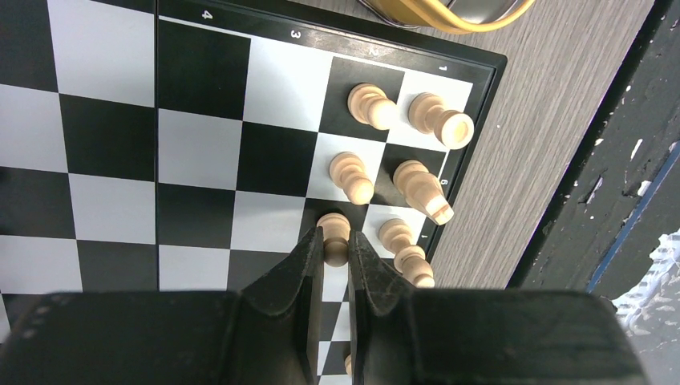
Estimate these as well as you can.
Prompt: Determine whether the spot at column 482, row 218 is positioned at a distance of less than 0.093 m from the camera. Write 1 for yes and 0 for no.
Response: 0

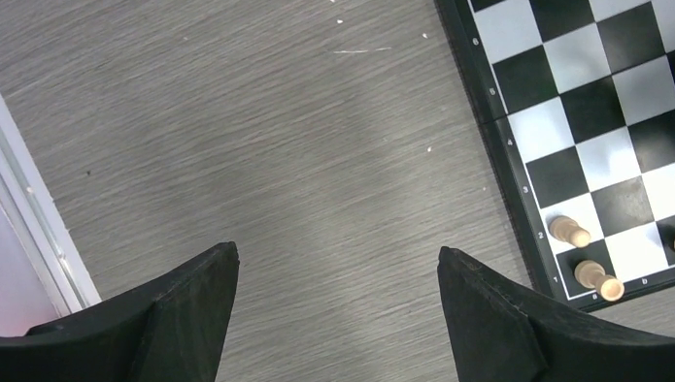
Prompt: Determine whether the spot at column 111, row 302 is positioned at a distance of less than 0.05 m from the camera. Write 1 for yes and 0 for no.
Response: 0

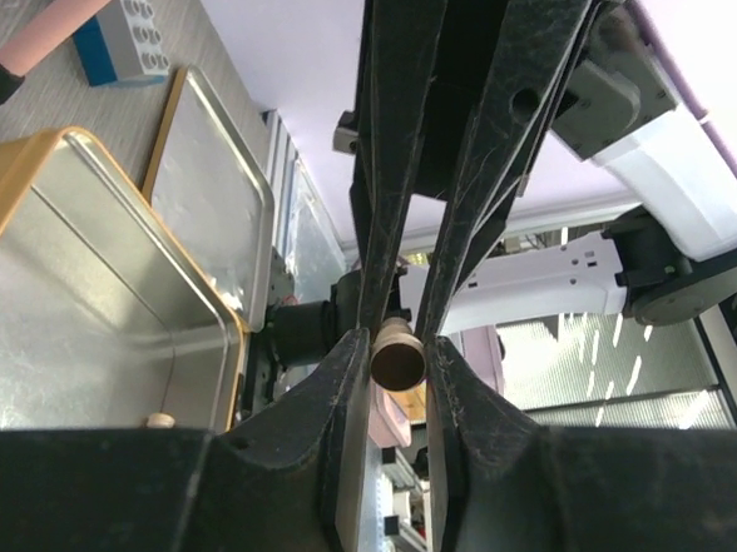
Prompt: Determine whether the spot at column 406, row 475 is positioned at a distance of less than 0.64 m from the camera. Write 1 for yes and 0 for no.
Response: 0

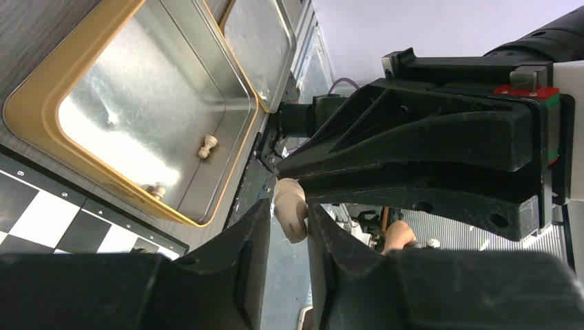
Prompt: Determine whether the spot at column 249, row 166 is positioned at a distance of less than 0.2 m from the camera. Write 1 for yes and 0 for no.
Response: 0

